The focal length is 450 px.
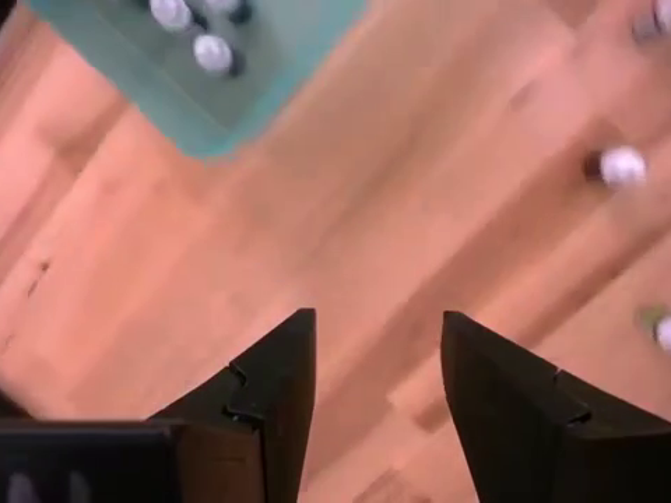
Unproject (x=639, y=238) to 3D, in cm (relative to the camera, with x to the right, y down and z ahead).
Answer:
(19.4, -0.9, 28.3)

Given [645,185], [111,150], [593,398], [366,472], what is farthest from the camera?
[366,472]

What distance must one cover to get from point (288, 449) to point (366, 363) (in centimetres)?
25.7

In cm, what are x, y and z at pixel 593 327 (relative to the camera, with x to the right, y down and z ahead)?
(17.4, 5.1, 29.9)

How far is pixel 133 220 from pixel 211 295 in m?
0.077

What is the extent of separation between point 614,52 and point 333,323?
244mm

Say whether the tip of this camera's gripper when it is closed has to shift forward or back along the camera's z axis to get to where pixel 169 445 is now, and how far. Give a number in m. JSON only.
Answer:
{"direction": "back", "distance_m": 0.075}

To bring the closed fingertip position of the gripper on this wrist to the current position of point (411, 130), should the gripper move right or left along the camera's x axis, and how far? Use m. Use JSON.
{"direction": "right", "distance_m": 0.036}

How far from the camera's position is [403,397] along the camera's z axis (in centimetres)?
32.8

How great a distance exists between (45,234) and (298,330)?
1.050 ft

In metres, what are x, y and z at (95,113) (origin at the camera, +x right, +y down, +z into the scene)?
(-0.162, -0.093, 0.308)

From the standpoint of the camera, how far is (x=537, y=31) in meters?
0.265

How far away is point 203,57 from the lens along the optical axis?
250mm

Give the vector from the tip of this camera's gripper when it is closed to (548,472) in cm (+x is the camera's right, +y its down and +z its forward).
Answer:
(1.7, 1.0, -4.9)

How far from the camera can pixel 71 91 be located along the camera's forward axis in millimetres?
306

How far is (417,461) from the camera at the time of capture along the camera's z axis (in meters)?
0.338

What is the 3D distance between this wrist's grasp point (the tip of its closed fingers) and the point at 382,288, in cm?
20.4

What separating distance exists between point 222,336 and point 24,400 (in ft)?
0.610

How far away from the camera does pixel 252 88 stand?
0.293m

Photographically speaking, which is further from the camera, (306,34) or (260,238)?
(260,238)

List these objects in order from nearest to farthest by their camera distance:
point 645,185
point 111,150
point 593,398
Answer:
point 593,398 → point 645,185 → point 111,150

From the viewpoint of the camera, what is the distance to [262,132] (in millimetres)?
298

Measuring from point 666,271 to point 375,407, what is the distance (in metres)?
0.215

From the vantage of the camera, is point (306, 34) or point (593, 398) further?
point (306, 34)

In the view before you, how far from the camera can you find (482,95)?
0.907 feet

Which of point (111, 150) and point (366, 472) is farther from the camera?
point (366, 472)

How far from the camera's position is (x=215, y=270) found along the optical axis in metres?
0.324
